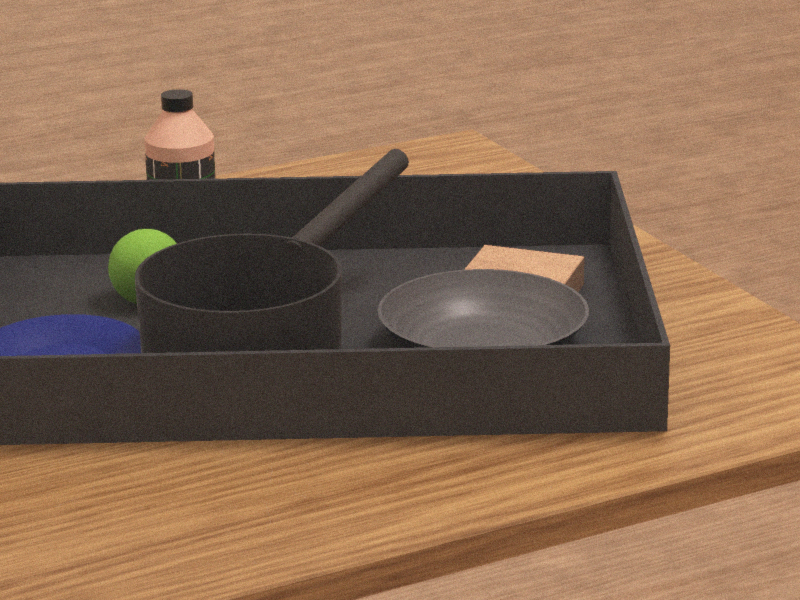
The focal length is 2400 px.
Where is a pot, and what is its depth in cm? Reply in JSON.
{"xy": [254, 283], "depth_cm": 206.2}
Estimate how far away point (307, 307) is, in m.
1.92
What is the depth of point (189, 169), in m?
2.26
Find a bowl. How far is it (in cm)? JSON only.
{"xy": [482, 310], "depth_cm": 210.5}
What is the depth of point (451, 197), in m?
2.25
